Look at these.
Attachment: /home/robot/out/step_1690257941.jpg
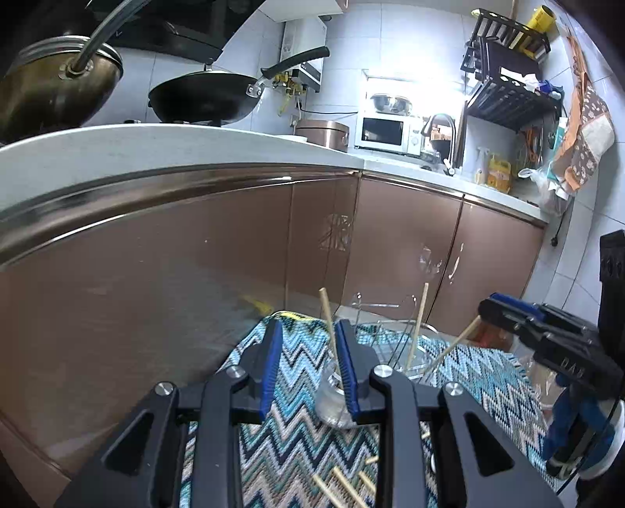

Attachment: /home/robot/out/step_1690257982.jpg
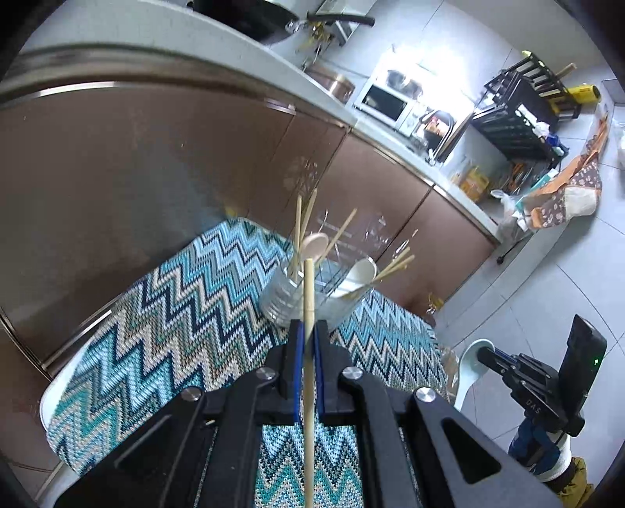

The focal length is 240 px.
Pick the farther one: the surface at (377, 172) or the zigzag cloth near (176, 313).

The surface at (377, 172)

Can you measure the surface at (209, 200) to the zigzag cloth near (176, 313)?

8.0 inches

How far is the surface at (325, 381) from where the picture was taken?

3.0 inches

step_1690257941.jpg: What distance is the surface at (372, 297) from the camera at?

44.6 inches

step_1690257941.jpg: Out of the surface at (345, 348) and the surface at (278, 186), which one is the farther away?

The surface at (278, 186)

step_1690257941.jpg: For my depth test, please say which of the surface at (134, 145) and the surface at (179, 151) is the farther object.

The surface at (179, 151)

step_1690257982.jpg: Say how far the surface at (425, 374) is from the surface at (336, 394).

18.3 inches

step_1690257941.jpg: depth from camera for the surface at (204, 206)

10.2 inches

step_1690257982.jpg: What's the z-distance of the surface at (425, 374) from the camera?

16.7 inches

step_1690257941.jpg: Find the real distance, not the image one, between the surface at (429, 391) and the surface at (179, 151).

10.4 inches

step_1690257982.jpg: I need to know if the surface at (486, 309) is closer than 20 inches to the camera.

No

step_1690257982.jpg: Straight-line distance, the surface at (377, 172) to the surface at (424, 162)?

8.7 inches

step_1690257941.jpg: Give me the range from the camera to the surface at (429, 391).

2.8 inches

